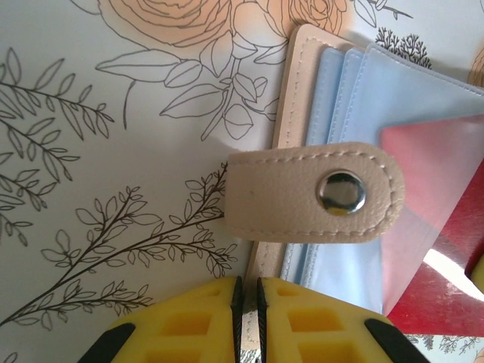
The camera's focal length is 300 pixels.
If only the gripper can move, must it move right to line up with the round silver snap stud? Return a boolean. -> True
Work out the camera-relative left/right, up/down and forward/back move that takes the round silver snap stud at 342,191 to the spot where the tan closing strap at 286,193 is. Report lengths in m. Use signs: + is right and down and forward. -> [-0.010, +0.000, +0.004]
